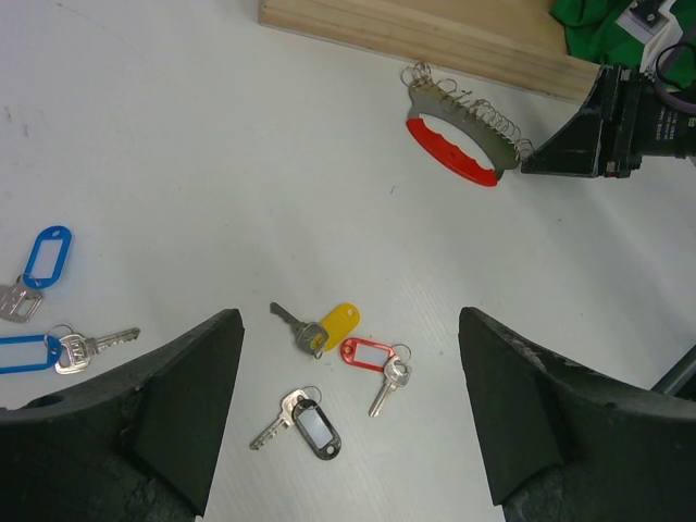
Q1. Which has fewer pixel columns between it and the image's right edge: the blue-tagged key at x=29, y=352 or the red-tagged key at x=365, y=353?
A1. the red-tagged key

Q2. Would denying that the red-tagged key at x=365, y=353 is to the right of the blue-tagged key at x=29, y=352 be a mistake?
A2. yes

